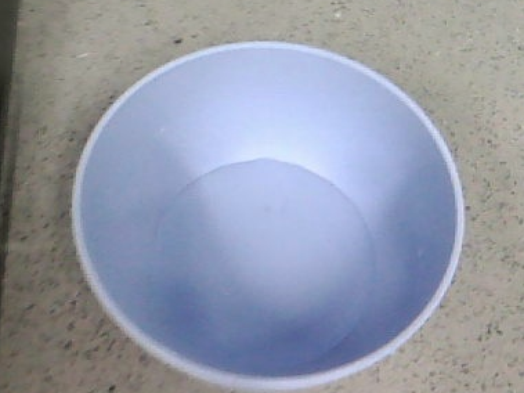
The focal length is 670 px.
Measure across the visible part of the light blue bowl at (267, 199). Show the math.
Physical span ≈ 14.6 cm
Edges: (73, 215), (462, 215)
Apparent span = 462 − 73 = 389 px
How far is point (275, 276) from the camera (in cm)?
31.6
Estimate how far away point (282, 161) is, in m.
0.334
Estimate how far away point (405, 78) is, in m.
0.382
